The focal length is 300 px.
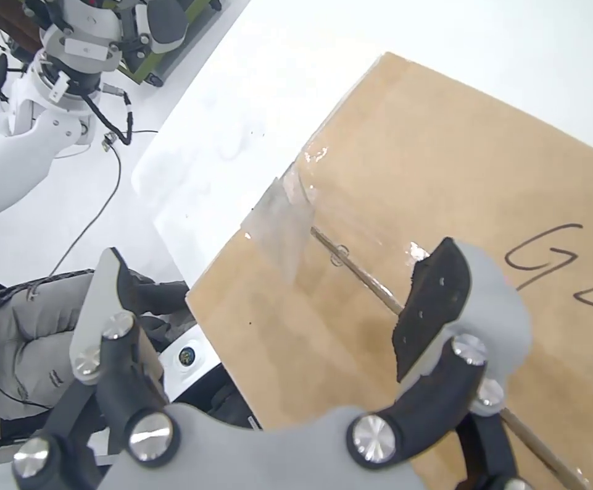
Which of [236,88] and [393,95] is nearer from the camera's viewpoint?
[393,95]

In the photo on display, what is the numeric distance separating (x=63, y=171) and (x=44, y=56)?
216.3 centimetres

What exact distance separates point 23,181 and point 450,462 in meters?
0.517

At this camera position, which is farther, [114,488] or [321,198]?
[321,198]

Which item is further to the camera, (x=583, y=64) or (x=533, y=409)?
(x=583, y=64)

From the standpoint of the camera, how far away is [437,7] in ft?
1.126

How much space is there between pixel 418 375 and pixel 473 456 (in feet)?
0.084

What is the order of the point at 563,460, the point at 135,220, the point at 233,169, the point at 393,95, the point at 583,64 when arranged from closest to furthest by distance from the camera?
the point at 563,460
the point at 393,95
the point at 583,64
the point at 233,169
the point at 135,220

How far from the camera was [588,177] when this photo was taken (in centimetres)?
13.8

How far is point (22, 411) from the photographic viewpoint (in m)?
0.663

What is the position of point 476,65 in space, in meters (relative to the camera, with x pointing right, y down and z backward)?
(0.198, -0.197, -0.315)

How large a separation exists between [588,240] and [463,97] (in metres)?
0.097

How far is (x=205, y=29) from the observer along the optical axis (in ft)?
4.977

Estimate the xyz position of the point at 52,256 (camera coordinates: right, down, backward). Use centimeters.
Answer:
(-157.7, 8.0, -175.3)

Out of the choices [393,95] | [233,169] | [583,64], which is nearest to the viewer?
[393,95]

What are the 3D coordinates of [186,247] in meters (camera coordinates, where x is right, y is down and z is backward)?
(-0.185, 0.004, -0.475)

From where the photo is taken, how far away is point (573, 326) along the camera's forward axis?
132mm

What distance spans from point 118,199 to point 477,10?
1721 mm

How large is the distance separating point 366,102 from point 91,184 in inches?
80.13

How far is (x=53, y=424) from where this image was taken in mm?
67

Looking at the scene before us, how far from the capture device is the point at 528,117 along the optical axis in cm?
15.2

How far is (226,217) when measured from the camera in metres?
0.447

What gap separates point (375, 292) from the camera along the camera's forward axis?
0.572 feet
